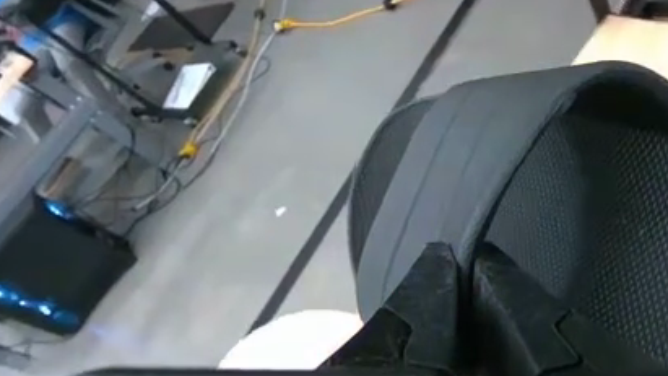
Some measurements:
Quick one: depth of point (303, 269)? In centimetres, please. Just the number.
189.8
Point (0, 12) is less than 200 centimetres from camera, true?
No
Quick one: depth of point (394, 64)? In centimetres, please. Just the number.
221.9
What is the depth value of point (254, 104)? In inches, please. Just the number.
109.5
